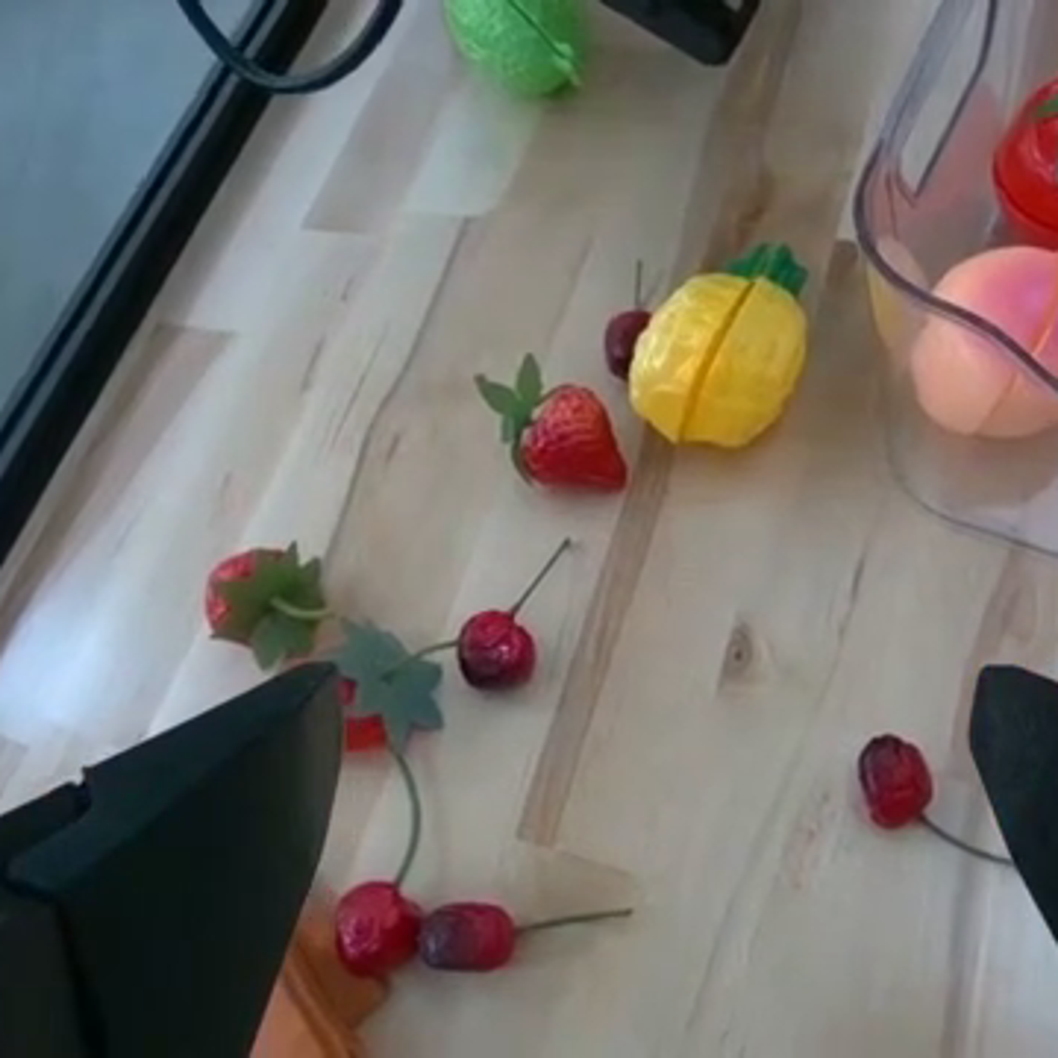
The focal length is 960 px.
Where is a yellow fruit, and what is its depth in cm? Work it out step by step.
Pixel: (721, 351)
Edges: (718, 274), (718, 445)
Size in the image = 445 − 274 = 171 px
True size ≈ 5.2 cm
Depth = focal length × true size ÷ size in the image = 960 × 5.2 ÷ 171 = 29.2 cm
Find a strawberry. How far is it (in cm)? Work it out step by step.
Pixel: (556, 427)
Edges: (524, 361), (585, 489)
Size in the image = √((585 − 524)² + (489 − 361)²) = 142 px
True size ≈ 4.4 cm
Depth = focal length × true size ÷ size in the image = 960 × 4.4 ÷ 142 = 29.7 cm
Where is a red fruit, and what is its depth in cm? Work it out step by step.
Pixel: (374, 915)
Edges: (379, 883), (379, 977)
Size in the image = 977 − 883 = 94 px
True size ≈ 2.4 cm
Depth = focal length × true size ÷ size in the image = 960 × 2.4 ÷ 94 = 24.5 cm
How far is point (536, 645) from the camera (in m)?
0.293
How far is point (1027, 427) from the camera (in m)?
0.263
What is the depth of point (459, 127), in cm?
40.4
